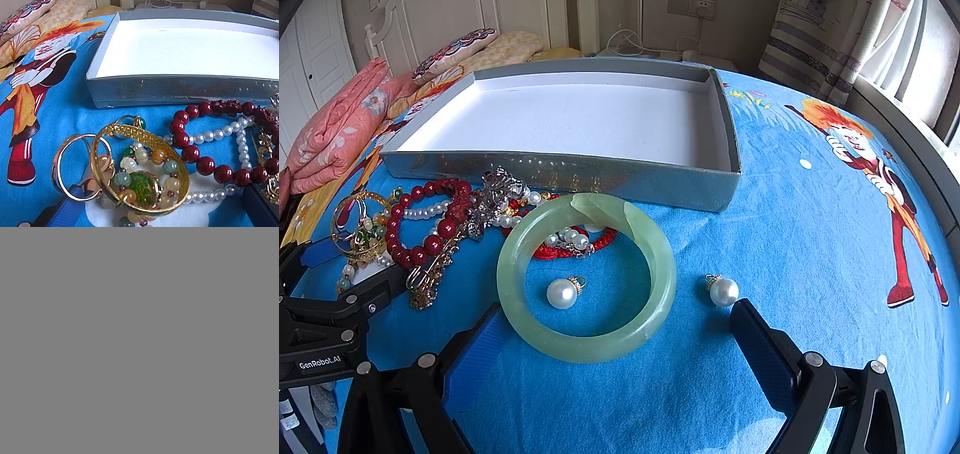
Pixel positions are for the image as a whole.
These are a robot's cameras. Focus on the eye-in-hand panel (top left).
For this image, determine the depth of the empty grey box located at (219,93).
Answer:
around 14.0 cm
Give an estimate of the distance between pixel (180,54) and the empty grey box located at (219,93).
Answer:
around 8.8 cm
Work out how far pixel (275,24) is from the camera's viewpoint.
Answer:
around 23.1 cm
